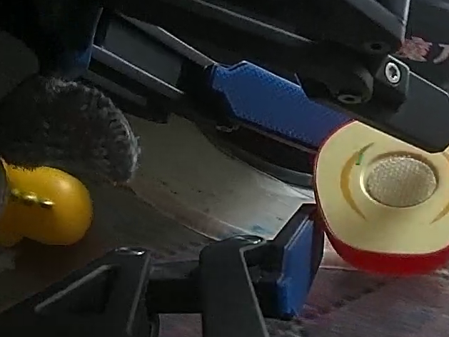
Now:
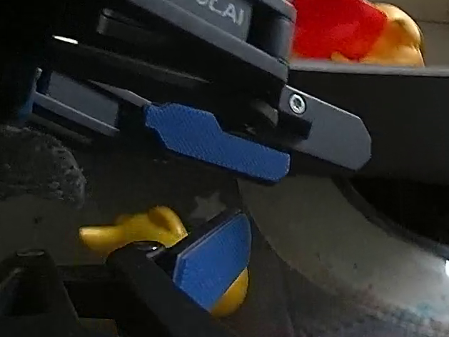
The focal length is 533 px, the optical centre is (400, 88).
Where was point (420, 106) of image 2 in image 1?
hidden
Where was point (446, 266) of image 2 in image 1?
[286, 188]
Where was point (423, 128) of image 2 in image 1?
hidden
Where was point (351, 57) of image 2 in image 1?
out of view
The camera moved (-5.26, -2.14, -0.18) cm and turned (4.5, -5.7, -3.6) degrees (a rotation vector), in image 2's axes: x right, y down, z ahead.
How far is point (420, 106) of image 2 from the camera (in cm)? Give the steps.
Match in image 1: hidden, so can't triangulate
Depth ≈ 24.9 cm
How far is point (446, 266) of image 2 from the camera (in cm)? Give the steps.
Match in image 1: (286, 188)
Lens distortion: too large to triangulate
Depth ≈ 23.4 cm
